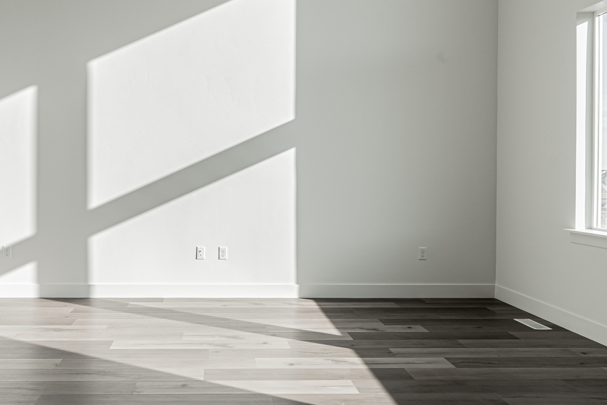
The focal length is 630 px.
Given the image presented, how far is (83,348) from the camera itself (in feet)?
10.6

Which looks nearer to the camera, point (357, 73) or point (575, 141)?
point (575, 141)

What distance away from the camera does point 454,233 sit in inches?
197

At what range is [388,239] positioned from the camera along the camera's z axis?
4932 millimetres

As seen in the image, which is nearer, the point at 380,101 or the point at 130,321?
the point at 130,321

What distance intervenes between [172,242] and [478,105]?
2.56m

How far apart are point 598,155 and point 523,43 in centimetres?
106

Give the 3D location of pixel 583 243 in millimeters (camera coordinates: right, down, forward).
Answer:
(1630, 233, 3953)

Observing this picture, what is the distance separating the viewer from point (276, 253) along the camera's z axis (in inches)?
189

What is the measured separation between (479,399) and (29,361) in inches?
81.9

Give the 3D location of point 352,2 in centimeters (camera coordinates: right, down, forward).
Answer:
(37, -153, 482)

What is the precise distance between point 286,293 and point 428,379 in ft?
6.57

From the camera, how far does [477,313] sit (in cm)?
445

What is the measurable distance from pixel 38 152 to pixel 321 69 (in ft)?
7.38

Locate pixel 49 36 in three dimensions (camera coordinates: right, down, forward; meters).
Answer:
(-1.93, -1.26, 4.50)

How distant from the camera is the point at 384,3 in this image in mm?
4848

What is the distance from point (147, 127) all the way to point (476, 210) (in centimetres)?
259

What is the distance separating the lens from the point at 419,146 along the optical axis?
16.2 ft

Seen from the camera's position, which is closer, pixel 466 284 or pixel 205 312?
pixel 205 312

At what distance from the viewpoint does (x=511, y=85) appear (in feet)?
15.7

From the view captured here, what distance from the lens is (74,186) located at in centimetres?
456
